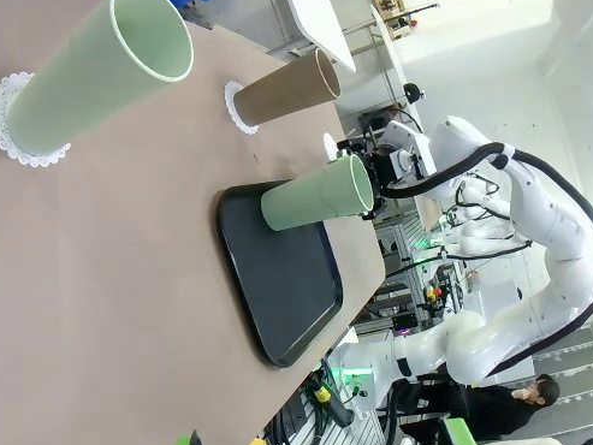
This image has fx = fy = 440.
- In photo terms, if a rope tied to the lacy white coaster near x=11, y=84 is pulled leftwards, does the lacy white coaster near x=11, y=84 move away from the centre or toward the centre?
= away from the centre
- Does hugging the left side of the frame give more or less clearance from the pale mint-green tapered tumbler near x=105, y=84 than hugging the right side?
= less
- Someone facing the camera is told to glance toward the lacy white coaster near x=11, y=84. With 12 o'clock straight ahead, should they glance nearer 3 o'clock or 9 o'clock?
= 3 o'clock
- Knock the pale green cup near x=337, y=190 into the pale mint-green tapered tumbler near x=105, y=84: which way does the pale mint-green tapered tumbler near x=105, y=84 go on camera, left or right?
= left
